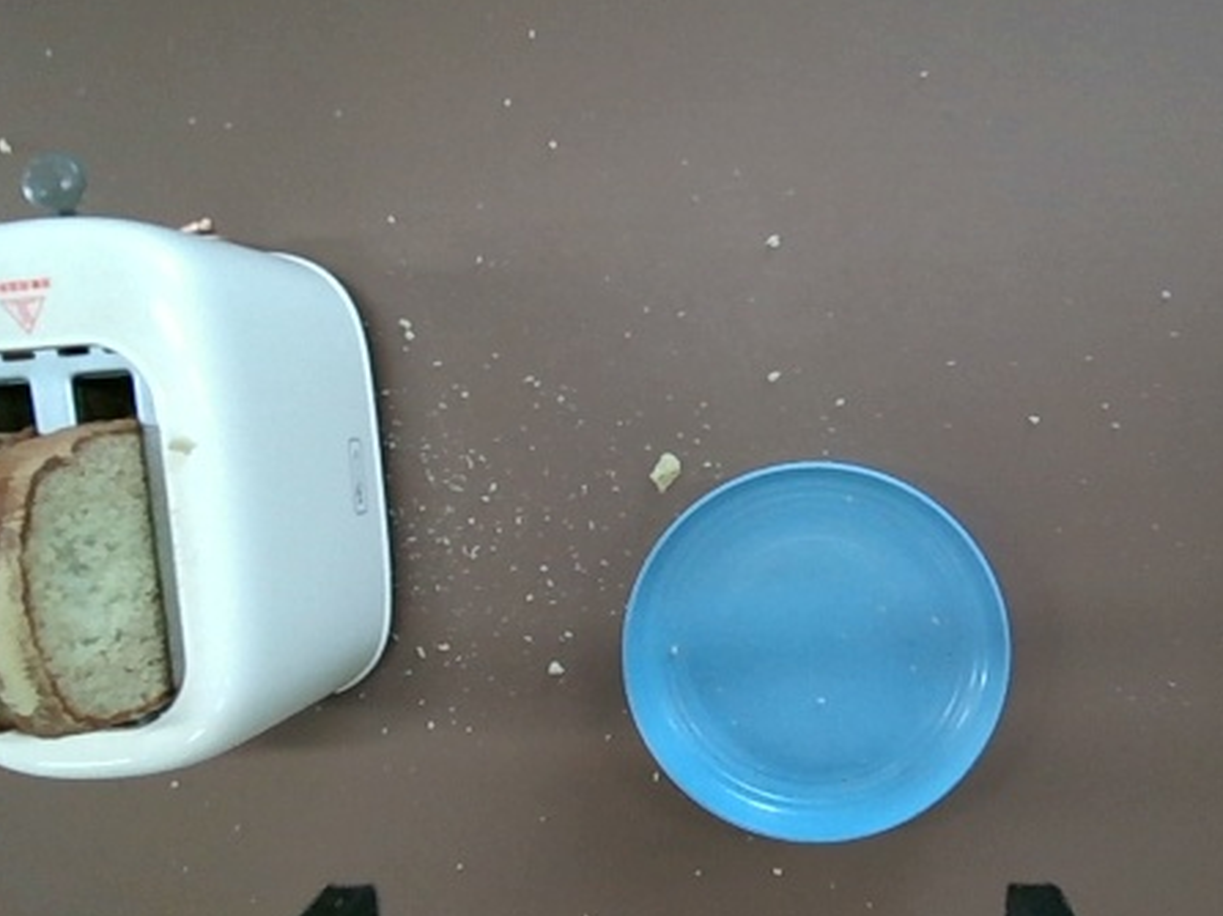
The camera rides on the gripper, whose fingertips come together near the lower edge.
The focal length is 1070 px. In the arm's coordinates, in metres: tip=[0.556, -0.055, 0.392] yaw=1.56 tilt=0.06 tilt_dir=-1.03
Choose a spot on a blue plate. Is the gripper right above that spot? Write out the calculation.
Blue plate: pixel (821, 645)
Going straight down, the gripper lands at: (781, 536)
Offset right in the picture ≈ 0.020 m
Offset up in the picture ≈ -0.059 m
Picture right, in the arm's axes = (cos(yaw), sin(yaw)) = (cos(1.56), sin(1.56)) = (0.011, 1.000)
Picture up, in the arm's axes = (-sin(yaw), cos(yaw)) = (-1.000, 0.011)
Move = offset right × picture right + offset up × picture up = 0.020 × (0.011, 1.000) + (-0.059) × (-1.000, 0.011) = (0.059, 0.019) m
New position = tip + move = (0.556, -0.055) + (0.059, 0.019) = (0.615, -0.036) m
Distance to move = √(0.059² + 0.019²) = 0.062 m
Lined up (within 0.02 m)? 0.062 ≥ 0.02, so no
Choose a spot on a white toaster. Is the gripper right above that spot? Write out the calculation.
White toaster: pixel (248, 470)
Going straight down, the gripper lands at: (781, 536)
Offset right in the picture ≈ -0.207 m
Offset up in the picture ≈ 0.050 m
Picture right, in the arm's axes = (cos(yaw), sin(yaw)) = (cos(1.56), sin(1.56)) = (0.011, 1.000)
Picture up, in the arm's axes = (-sin(yaw), cos(yaw)) = (-1.000, 0.011)
Move = offset right × picture right + offset up × picture up = -0.207 × (0.011, 1.000) + 0.050 × (-1.000, 0.011) = (-0.052, -0.206) m
New position = tip + move = (0.556, -0.055) + (-0.052, -0.206) = (0.504, -0.261) m
Distance to move = √((-0.052)² + (-0.206)²) = 0.212 m
Lined up (within 0.02 m)? 0.212 ≥ 0.02, so no
